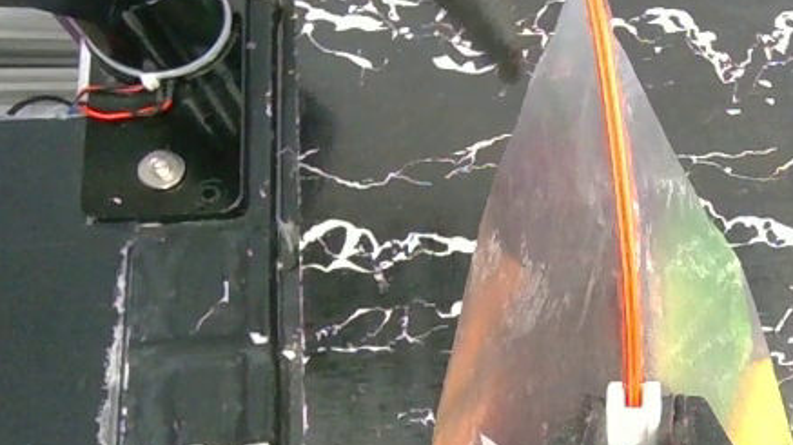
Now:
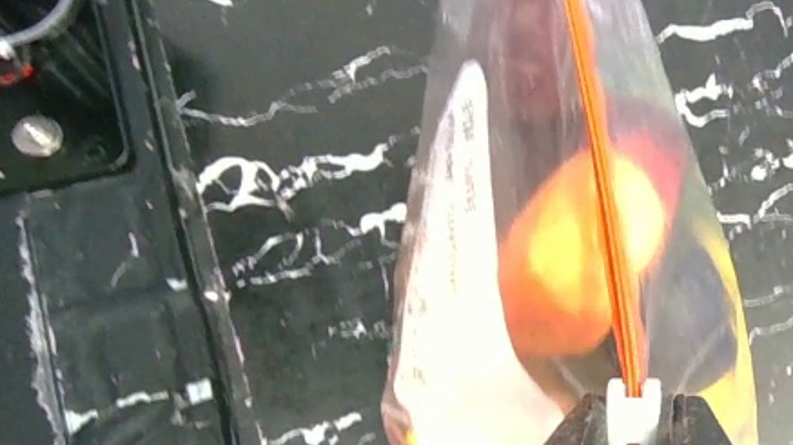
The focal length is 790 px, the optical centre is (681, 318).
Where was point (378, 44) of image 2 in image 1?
[503, 130]
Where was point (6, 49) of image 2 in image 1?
[152, 82]
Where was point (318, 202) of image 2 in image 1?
[413, 278]
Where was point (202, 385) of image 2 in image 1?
out of view
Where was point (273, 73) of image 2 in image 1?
[396, 141]
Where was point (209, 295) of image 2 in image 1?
[287, 353]
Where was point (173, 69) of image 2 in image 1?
[302, 123]
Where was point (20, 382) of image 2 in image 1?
[86, 413]
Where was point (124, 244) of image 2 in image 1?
[217, 289]
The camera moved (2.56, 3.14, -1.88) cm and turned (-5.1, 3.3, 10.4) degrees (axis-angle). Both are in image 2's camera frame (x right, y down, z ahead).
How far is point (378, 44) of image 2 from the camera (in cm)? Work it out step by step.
In image 1: (503, 130)
Lens distortion: small
With the camera's turn undone = (503, 130) rotated by (5.1, -3.3, -10.4) degrees = (411, 92)
Parallax in y = 92 - 44 = 48 px
Pixels from centre = 92 - 318 = -226 px
Depth = (focal length × move down - pixels from centre × move ahead) / parallax = (790 × 3.14 - (-226) × (-1.88)) / 48 = (2480.6 - 424.88) / 48 = 2055.72 / 48 = 42.8 cm
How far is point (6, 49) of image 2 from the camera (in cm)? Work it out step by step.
In image 1: (152, 82)
Lens distortion: too large to triangulate
Depth ≈ 36.7 cm
